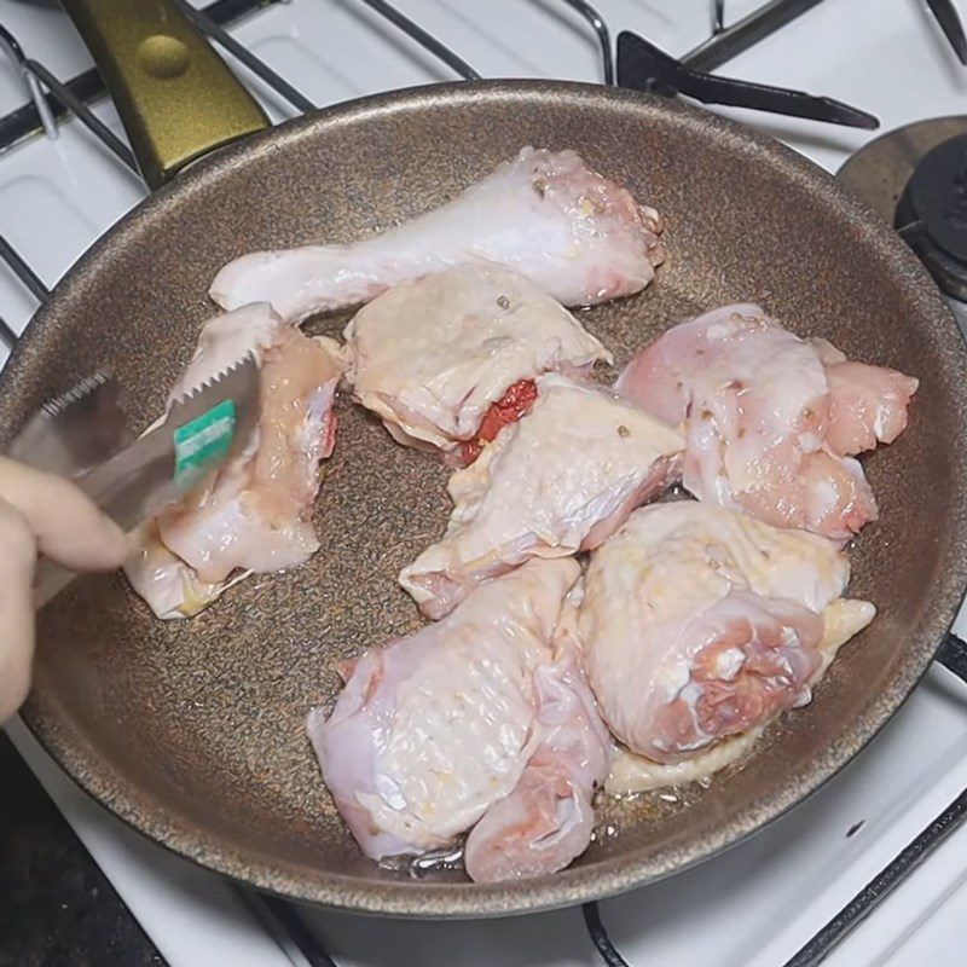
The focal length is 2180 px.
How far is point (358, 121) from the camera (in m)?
0.66
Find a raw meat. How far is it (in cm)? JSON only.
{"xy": [464, 231], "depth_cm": 63.9}
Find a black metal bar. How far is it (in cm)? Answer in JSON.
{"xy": [724, 91], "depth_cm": 66.1}
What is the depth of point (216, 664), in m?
0.60
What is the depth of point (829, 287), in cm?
63.3
